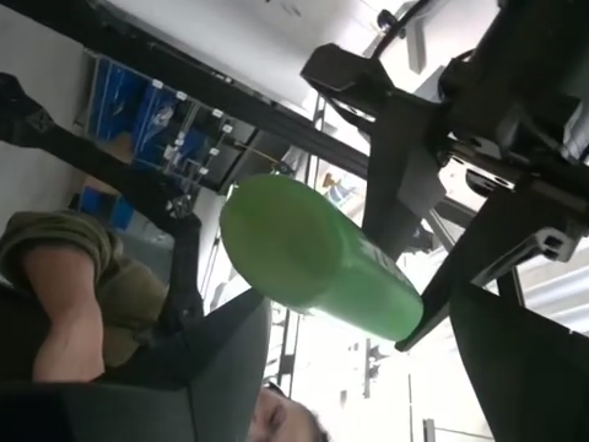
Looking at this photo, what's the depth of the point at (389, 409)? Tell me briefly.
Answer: The point at (389, 409) sits about 2.22 m away.
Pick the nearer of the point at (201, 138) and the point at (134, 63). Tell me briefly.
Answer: The closer one is the point at (134, 63).
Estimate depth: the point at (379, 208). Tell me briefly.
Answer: It's 0.16 m away.
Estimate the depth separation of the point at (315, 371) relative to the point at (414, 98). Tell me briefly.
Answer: 2.75 m, approximately.
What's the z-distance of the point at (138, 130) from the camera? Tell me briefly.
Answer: That's 5.37 m.
